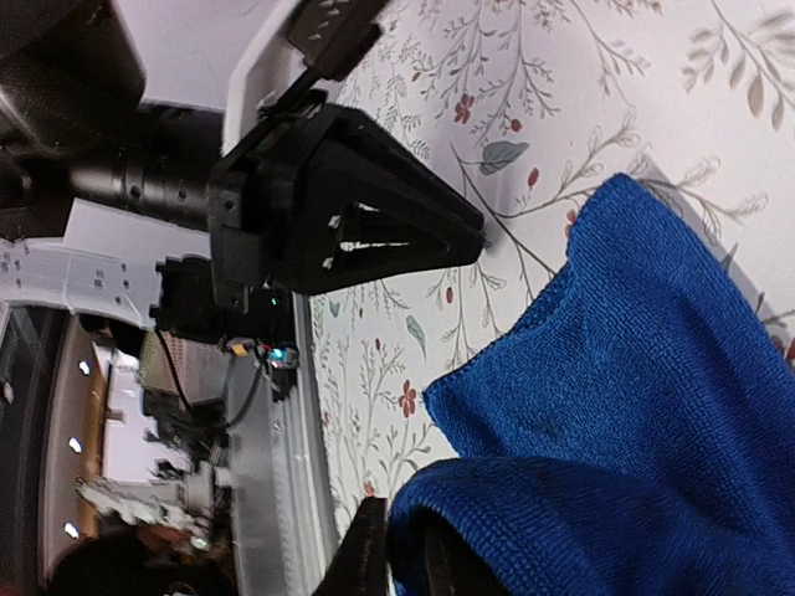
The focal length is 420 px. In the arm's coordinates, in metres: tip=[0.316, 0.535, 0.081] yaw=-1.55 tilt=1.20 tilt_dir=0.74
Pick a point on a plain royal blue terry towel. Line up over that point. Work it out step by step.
Plain royal blue terry towel: pixel (622, 428)
Going straight down, the gripper lands at: (580, 478)
Gap right in the image ≈ 0.022 m
Gap up in the image ≈ 0.016 m
Image right, in the arm's axes = (cos(yaw), sin(yaw)) = (cos(-1.55), sin(-1.55)) = (0.021, -1.000)
Image up, in the arm's axes = (-sin(yaw), cos(yaw)) = (1.000, 0.021)
Move = gap right × image right + gap up × image up = 0.022 × (0.021, -1.000) + 0.016 × (1.000, 0.021) = (0.016, -0.022) m
New position = tip + move = (0.316, 0.535) + (0.016, -0.022) = (0.332, 0.513) m
Length of the move = √(0.016² + (-0.022)²) = 0.027 m
Lined up already (within 0.02 m)? 0.027 ≥ 0.02, so no
